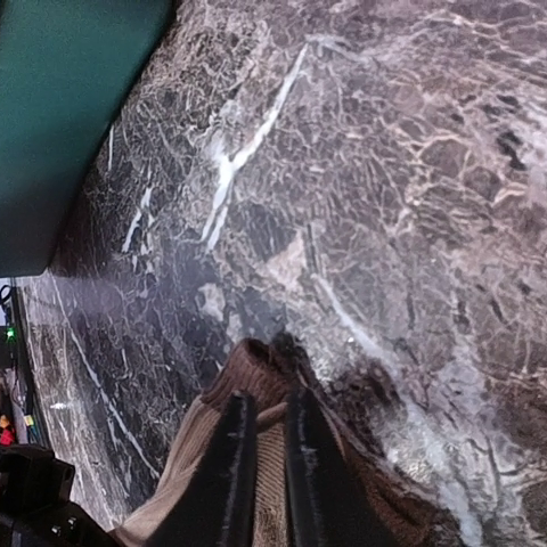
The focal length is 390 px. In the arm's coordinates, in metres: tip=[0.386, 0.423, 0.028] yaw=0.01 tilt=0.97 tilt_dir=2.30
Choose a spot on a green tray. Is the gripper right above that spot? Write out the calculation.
Green tray: pixel (62, 62)
Going straight down, the gripper lands at: (322, 398)
Error right in the image ≈ -0.109 m
Error up in the image ≈ 0.133 m
Image right, in the arm's axes = (cos(yaw), sin(yaw)) = (cos(0.01), sin(0.01)) = (1.000, 0.010)
Image up, in the arm's axes = (-sin(yaw), cos(yaw)) = (-0.010, 1.000)
Move = error right × image right + error up × image up = -0.109 × (1.000, 0.010) + 0.133 × (-0.010, 1.000) = (-0.110, 0.132) m
New position = tip + move = (0.386, 0.423) + (-0.110, 0.132) = (0.276, 0.555) m
Length of the move = √((-0.110)² + 0.132²) = 0.172 m
Lined up (within 0.02 m)? 0.172 ≥ 0.02, so no
